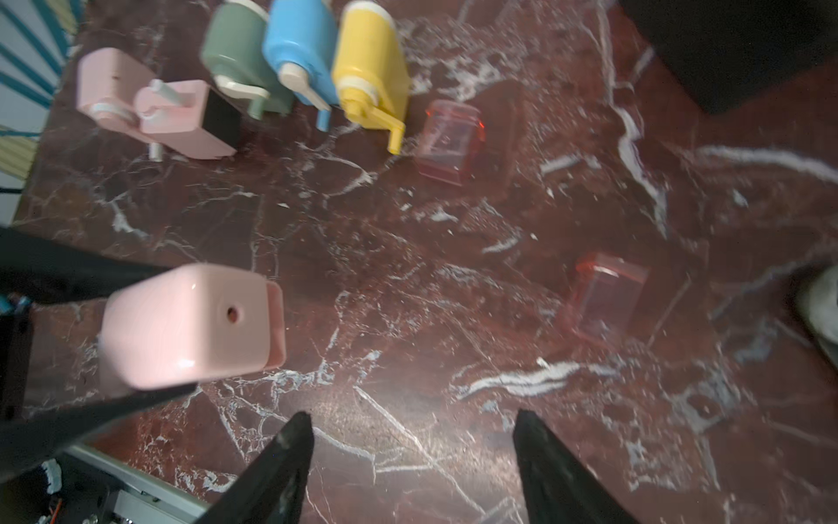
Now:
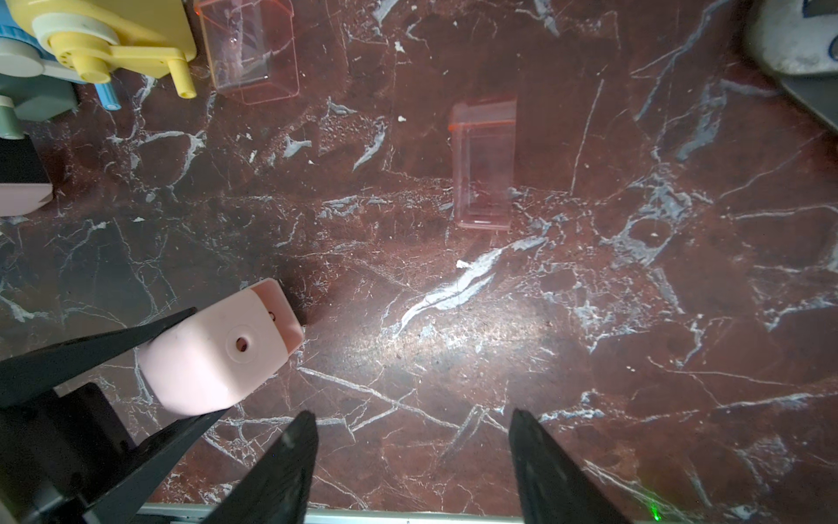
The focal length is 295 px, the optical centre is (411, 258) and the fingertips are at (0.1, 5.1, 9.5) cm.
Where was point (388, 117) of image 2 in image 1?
[524, 230]
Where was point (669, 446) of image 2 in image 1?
out of view
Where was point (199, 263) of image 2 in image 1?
[314, 260]
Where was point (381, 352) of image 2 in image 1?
[440, 405]
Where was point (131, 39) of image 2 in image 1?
[382, 106]
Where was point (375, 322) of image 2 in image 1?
[446, 377]
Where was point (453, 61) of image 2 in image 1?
[586, 219]
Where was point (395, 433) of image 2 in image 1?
[418, 493]
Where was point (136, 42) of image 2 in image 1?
[383, 109]
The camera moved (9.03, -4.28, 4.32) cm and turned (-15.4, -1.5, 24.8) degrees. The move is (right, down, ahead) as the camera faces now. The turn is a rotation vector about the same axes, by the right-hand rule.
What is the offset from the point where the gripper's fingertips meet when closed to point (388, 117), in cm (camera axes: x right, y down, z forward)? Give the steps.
Same point in image 1: (524, 230)
Lens distortion: small
Corrected for the turn = (524, 230) rotated by (15.4, 1.5, -24.8) degrees = (501, 95)
Parallax in x = 501 - 388 = 113 px
Pixels from centre = 501 - 411 = 90 px
Depth = (focal length × move right - pixels from centre × move ahead) / parallax = (295 × 9.03 - 90 × 4.32) / 113 = (2663.85 - 388.8) / 113 = 2275.05 / 113 = 20.1 cm
Right of the camera ≈ -1.6 cm
Down from the camera ≈ -9.0 cm
Offset = (right, down, depth) - fingertips = (-1.6, -9.0, 20.1) - (0.1, 5.1, 9.5) = (-1.7, -14.1, 10.6) cm
Between the fingers? no
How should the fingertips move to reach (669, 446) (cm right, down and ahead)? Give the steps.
Same point in image 1: out of view, so can't triangulate
Estimated depth ≈ 19.6 cm
Right of the camera ≈ 17.2 cm
Down from the camera ≈ 11.7 cm
Offset = (right, down, depth) - fingertips = (17.2, 11.7, 19.6) - (0.1, 5.1, 9.5) = (17.1, 6.6, 10.1) cm
Between the fingers? no
